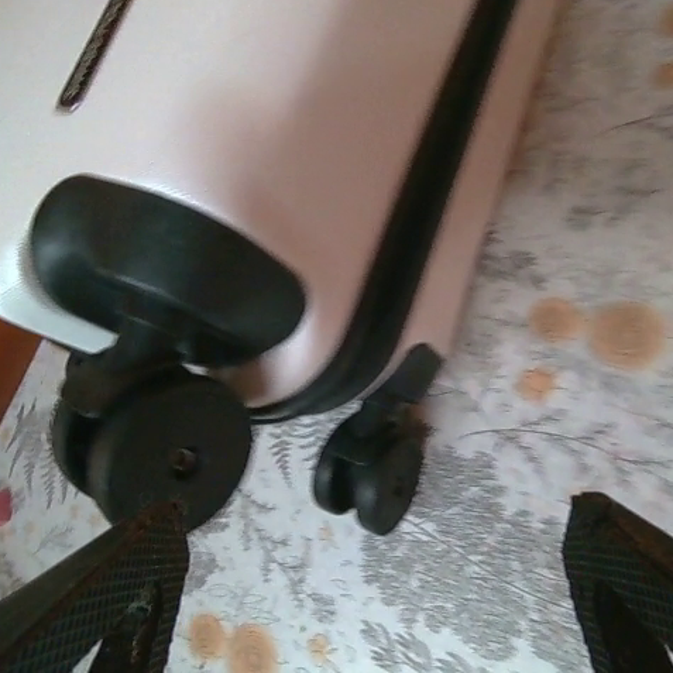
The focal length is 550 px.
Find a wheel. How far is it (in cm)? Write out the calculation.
Position in the image: (172, 440)
Edges: (92, 443), (248, 458)
Size in pixels = √((248 − 92)² + (458 − 443)²) = 157 px
Physical size ≈ 5.4 cm
Depth = focal length × physical size ÷ size in pixels = 550 × 5.4 ÷ 157 = 18.9 cm
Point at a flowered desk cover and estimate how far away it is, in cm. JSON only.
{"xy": [634, 361], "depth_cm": 29.4}
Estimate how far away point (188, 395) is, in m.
0.177
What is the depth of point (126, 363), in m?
0.173
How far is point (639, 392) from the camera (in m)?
0.288
